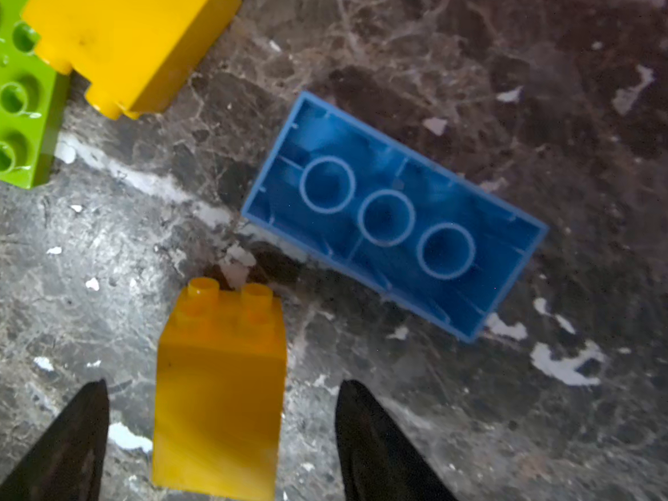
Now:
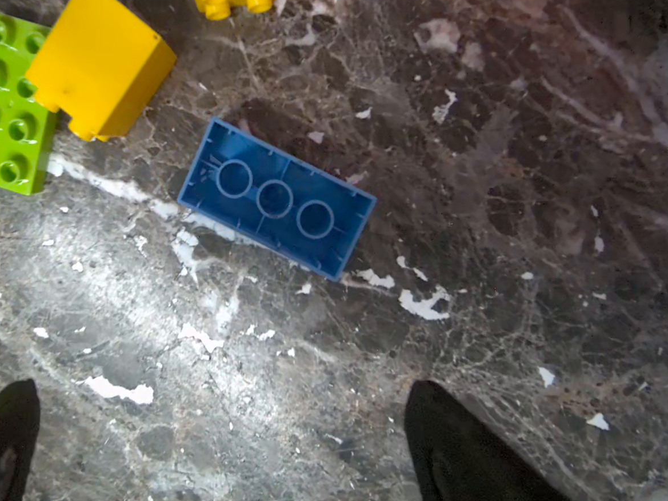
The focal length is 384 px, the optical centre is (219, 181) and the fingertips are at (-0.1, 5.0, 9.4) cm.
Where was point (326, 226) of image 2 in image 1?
[461, 262]
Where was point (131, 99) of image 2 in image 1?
[178, 60]
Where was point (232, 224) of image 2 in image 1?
[313, 247]
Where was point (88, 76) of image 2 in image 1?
[117, 20]
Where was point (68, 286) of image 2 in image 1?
[79, 308]
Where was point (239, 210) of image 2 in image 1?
[323, 227]
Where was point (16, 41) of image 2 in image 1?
out of view
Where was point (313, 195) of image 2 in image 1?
[445, 216]
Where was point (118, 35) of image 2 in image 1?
out of view
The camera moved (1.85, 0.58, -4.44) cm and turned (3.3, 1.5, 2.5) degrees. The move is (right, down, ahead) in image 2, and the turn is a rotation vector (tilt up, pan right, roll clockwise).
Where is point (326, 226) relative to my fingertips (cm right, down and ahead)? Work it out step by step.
Match in image 1: (461, 262)
Lens distortion: small
Without the rotation = (461, 262) rotated by (-3.3, -1.5, -2.5) degrees = (454, 273)
Disparity in x = 454 − 326 = 128 px
Pixels from centre = 454 − 219 = 235 px
Depth = (focal length × move right − pixels from centre × move ahead) ÷ disparity = (384 × 1.85 − 235 × (-4.44)) ÷ 128 = (710.4 − (-1043.4)) ÷ 128 = 1753.8 ÷ 128 = 13.7 cm
Right of the camera = (x − centre x) × depth ÷ focal length = (326 − 219) × 13.7 ÷ 384 = 3.8 cm
Down from the camera = (y − centre y) × depth ÷ focal length = (226 − 181) × 13.7 ÷ 384 = 1.6 cm
From the fingertips = (right, down, depth) − fingertips = (3.8, 1.6, 13.7) − (-0.1, 5.0, 9.4) = (3.9, -3.4, 4.3) cm
Between the fingers? no
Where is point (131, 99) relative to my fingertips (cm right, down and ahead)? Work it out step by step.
Match in image 1: (178, 60)
Lens distortion: small
Without the rotation = (178, 60) rotated by (-3.3, -1.5, -2.5) degrees = (164, 86)
Disparity in x = 164 − 131 = 33 px
Pixels from centre = 164 − 219 = -55 px
Depth = (focal length × move right − pixels from centre × move ahead) ÷ disparity = (384 × 1.85 − (-55) × (-4.44)) ÷ 33 = (710.4 − 244.2) ÷ 33 = 466.2 ÷ 33 = 14.1 cm
Right of the camera ≈ -3.2 cm
Down from the camera ≈ -2.8 cm
From the fingertips = (right, down, depth) − fingertips = (-3.2, -2.8, 14.1) − (-0.1, 5.0, 9.4) = (-3.1, -7.8, 4.7) cm
Between the fingers? no
